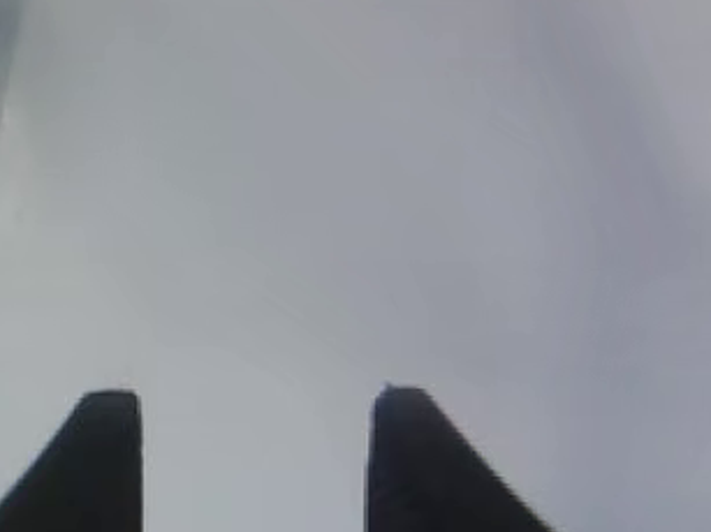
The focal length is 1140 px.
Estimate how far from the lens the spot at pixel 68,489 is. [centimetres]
9.5 cm from the camera.
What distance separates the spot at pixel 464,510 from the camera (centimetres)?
9.5 cm from the camera.
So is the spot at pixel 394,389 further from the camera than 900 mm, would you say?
No.
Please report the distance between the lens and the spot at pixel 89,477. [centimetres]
The depth is 9.7 cm.
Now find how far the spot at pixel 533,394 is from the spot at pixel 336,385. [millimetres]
Just about 61 mm.
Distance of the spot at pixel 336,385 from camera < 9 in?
No.
